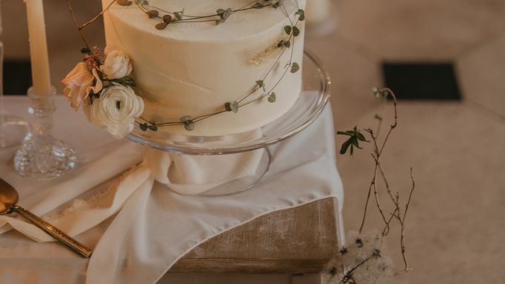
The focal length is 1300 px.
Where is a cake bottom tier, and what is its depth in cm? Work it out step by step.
Location: (209, 51)
Opposite edges: (105, 14), (300, 86)
Size in pixels = sqrt((300 - 105)^2 + (86 - 14)^2) = 208 px
Actual size ≈ 24.3 cm
Depth = focal length * actual size / size in pixels = 1300 * 24.3 / 208 = 151.9 cm
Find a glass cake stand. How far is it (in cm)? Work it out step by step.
Location: (250, 138)
Opposite edges: (170, 187), (329, 96)
Size in pixels = sqrt((329 - 170)^2 + (187 - 96)^2) = 183 px
Actual size ≈ 22.0 cm
Depth = focal length * actual size / size in pixels = 1300 * 22.0 / 183 = 156.3 cm
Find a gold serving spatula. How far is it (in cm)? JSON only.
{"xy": [1, 199], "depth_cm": 157.1}
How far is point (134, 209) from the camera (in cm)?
155.3
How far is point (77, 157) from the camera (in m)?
1.655
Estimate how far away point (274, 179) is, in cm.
161.9
